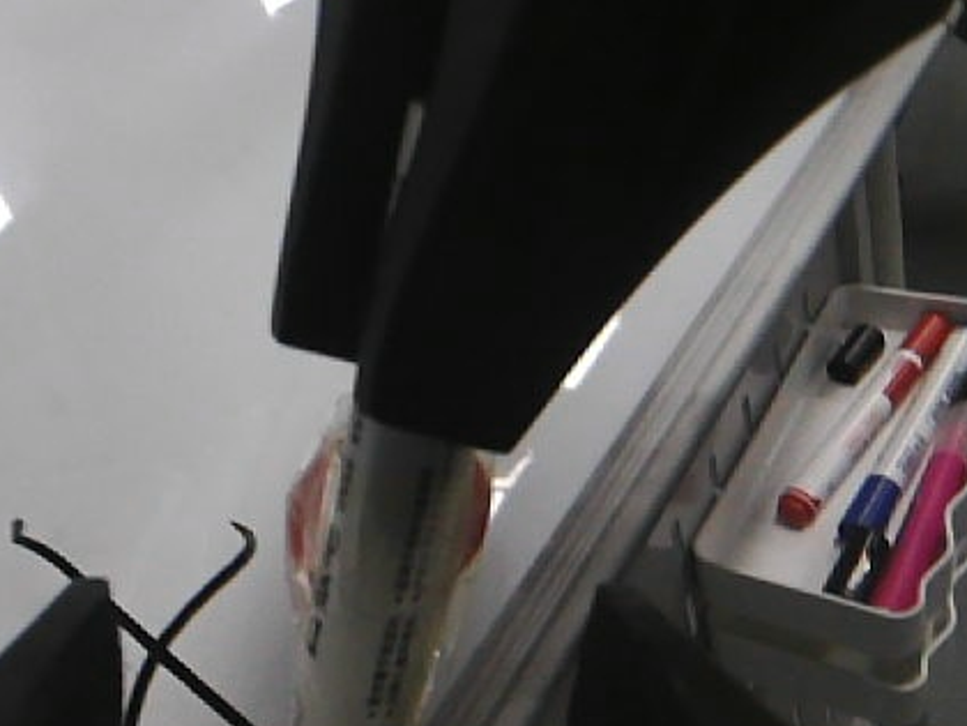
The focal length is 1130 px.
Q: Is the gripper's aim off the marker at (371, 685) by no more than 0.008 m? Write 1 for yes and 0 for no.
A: 0
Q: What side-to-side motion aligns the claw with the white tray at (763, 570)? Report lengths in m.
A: Around 0.174 m to the right.
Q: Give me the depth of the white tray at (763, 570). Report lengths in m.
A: The depth is 0.466 m.
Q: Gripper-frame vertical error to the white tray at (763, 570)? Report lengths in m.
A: Move the gripper 0.180 m down.
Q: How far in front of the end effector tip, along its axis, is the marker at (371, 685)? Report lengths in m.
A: 0.021 m forward.
